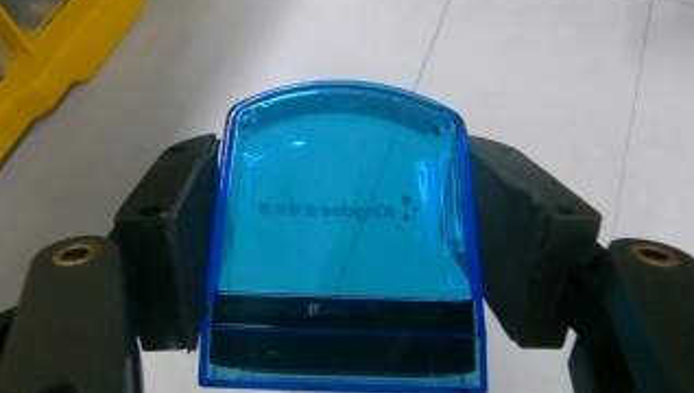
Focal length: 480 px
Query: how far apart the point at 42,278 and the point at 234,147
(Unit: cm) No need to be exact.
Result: 4 cm.
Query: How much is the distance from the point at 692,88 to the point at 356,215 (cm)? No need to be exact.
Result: 21 cm.
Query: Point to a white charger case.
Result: Not in view.
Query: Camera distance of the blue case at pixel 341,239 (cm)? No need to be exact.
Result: 9 cm.
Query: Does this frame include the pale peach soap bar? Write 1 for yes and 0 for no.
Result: 0
